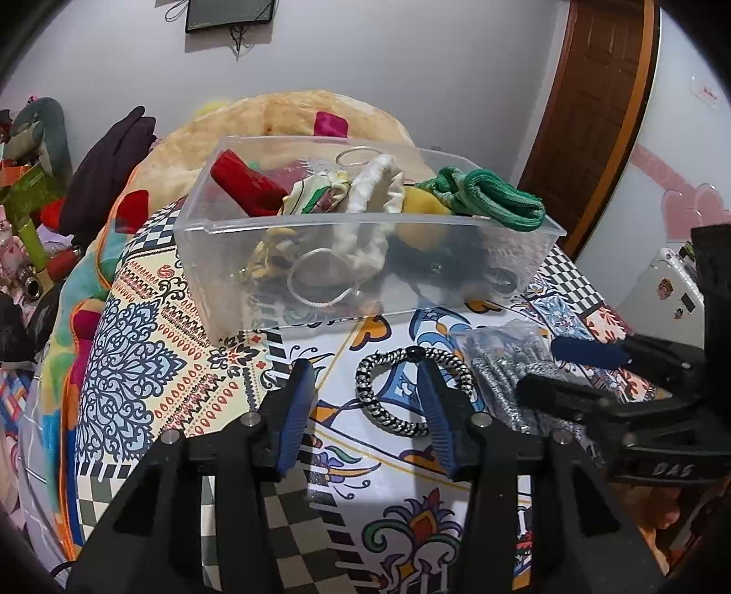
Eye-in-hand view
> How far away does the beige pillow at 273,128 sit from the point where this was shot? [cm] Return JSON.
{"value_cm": 50.5}
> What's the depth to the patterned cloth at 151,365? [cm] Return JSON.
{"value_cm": 12.2}
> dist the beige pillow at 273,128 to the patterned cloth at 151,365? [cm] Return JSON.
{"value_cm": 55.8}
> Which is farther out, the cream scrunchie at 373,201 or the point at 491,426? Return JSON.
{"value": "cream scrunchie at 373,201"}
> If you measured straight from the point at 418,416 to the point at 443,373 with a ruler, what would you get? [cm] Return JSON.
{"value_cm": 3.4}
